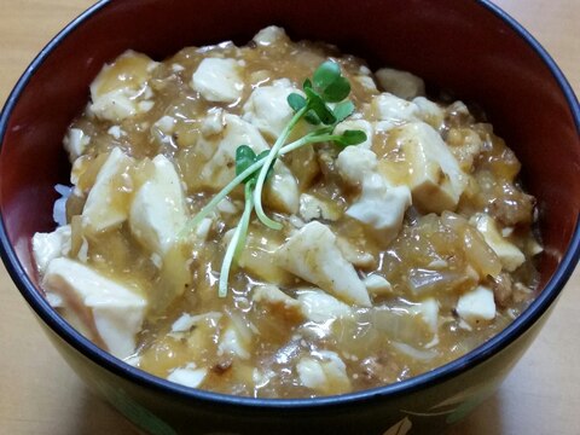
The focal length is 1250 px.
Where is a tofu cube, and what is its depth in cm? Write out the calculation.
Position in the image: (98, 303)
Opposite edges: (50, 262), (134, 336)
Apparent span = √((134 - 50)² + (336 - 262)²) = 112 px
Actual span ≈ 2.7 cm
Distance = focal length × actual span / apparent span = 1250 × 2.7 / 112 = 30.1 cm
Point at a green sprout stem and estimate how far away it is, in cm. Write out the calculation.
Position in the image: (248, 173)
Opposite edges: (179, 233), (326, 128)
Apparent span = √((326 - 179)² + (233 - 128)²) = 181 px
Actual span ≈ 4.5 cm
Distance = focal length × actual span / apparent span = 1250 × 4.5 / 181 = 31.1 cm
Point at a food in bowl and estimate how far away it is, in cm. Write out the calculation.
Position in the image: (319, 241)
Opposite edges: (58, 201), (540, 248)
Apparent span = √((540 - 58)² + (248 - 201)²) = 484 px
Actual span ≈ 11.9 cm
Distance = focal length × actual span / apparent span = 1250 × 11.9 / 484 = 30.7 cm
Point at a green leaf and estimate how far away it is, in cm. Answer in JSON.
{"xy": [244, 160], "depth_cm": 30.7}
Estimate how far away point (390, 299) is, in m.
0.302
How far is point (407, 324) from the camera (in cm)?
29.6
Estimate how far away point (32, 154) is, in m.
0.331
